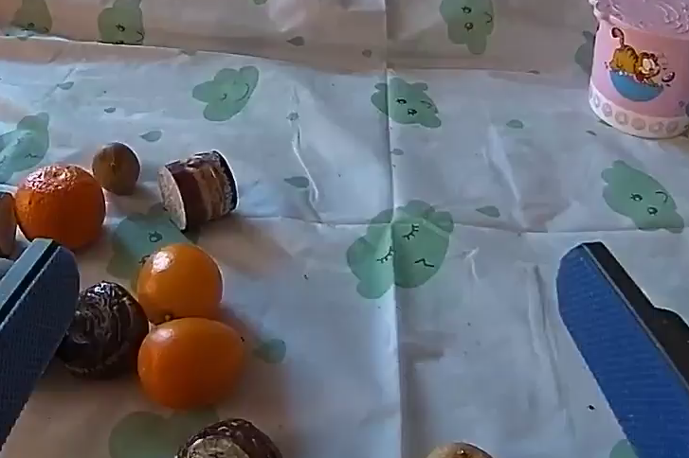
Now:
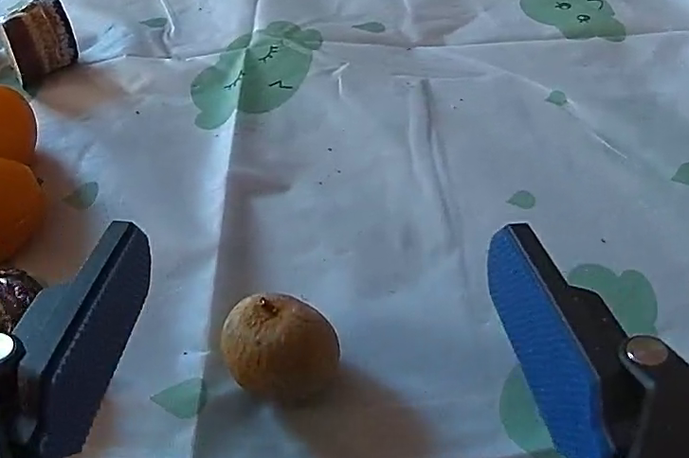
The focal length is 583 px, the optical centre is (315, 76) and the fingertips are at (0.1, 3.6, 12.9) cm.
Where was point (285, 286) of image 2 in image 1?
[461, 436]
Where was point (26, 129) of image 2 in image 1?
[216, 288]
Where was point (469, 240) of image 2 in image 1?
[573, 403]
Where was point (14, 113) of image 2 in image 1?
[209, 274]
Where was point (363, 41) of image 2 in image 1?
[484, 225]
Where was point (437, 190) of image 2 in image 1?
[552, 365]
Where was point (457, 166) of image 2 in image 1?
[565, 345]
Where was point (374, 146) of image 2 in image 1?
[504, 325]
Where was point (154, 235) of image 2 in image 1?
[346, 393]
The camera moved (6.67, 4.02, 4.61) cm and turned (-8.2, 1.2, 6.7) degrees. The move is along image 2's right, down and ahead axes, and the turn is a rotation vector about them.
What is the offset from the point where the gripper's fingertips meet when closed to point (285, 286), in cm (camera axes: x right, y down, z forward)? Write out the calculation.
Same point in image 1: (461, 436)
Lens distortion: too large to triangulate
Depth ≈ 15.0 cm
Right of the camera ≈ -0.8 cm
Down from the camera ≈ 5.7 cm
From the fingertips = (right, down, depth) - fingertips = (-0.8, 5.7, 15.0) - (0.1, 3.6, 12.9) = (-0.9, 2.1, 2.1) cm
Between the fingers? no
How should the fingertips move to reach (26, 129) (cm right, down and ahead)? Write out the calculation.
Same point in image 1: (216, 288)
Lens distortion: too large to triangulate
Depth ≈ 18.6 cm
Right of the camera ≈ -10.2 cm
Down from the camera ≈ 1.8 cm
From the fingertips = (right, down, depth) - fingertips = (-10.2, 1.8, 18.6) - (0.1, 3.6, 12.9) = (-10.3, -1.8, 5.7) cm
Between the fingers? no
